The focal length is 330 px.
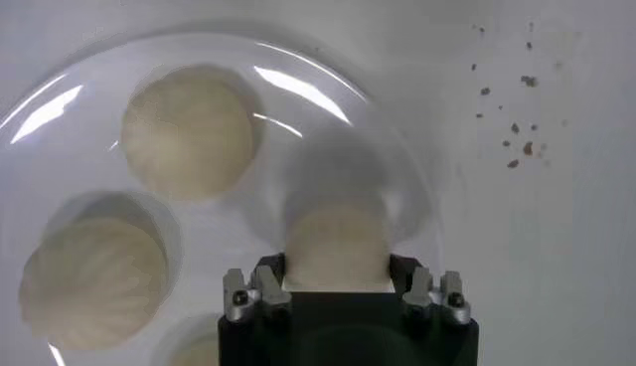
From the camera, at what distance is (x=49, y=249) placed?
0.209 meters

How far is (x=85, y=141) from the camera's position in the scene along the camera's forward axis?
8.72 inches

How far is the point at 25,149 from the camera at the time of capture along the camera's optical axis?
211mm

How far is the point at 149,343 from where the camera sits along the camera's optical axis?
239 mm

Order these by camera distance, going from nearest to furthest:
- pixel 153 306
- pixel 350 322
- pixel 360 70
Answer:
pixel 350 322, pixel 153 306, pixel 360 70

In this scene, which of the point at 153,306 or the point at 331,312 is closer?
the point at 331,312

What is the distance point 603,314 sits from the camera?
0.290m

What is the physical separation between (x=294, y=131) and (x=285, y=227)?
0.235 feet

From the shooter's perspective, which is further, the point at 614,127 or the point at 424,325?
the point at 614,127

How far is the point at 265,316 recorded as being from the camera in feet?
0.492

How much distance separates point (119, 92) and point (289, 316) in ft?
0.615

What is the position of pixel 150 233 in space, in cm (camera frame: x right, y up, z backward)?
(-12.3, -3.2, -23.6)

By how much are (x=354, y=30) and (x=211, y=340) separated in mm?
260

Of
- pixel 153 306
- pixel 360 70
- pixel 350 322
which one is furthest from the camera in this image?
pixel 360 70

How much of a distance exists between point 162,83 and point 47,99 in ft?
0.245

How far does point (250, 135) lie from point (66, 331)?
6.73 inches

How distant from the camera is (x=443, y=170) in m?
0.265

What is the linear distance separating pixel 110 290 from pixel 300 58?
0.661 ft

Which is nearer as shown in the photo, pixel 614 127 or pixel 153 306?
pixel 153 306

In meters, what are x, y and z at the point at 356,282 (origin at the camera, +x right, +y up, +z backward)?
(0.025, -0.065, -0.227)

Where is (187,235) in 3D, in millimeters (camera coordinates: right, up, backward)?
(-98, -34, -240)

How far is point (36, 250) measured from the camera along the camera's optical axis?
216mm

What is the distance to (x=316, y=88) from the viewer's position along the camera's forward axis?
0.767 feet
